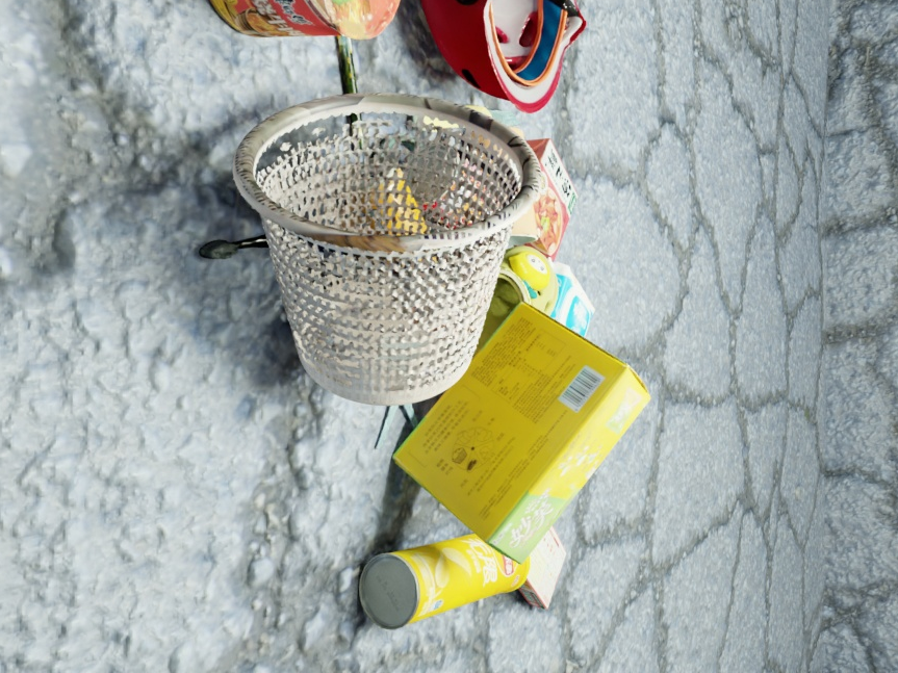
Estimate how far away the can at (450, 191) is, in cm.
94.0
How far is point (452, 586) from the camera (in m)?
0.932
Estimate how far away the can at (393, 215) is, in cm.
89.7
